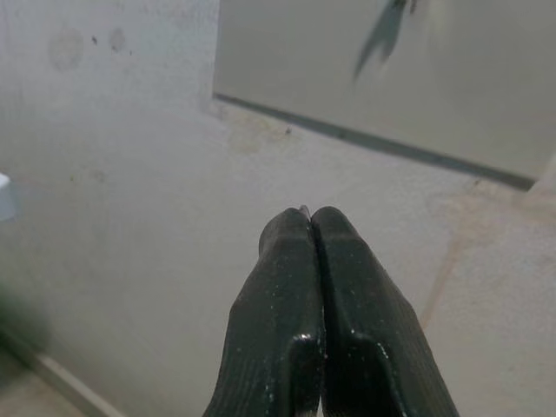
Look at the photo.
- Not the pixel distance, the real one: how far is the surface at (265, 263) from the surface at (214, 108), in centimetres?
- 32.7 centimetres
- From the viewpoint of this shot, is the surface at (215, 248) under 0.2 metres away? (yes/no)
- No.
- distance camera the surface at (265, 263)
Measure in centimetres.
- Around 7.1 centimetres.
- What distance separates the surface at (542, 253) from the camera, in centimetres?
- It's 26.4 centimetres away.
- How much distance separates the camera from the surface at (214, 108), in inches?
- Roughly 14.6 inches from the viewpoint.
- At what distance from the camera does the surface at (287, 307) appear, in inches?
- About 2.4 inches.
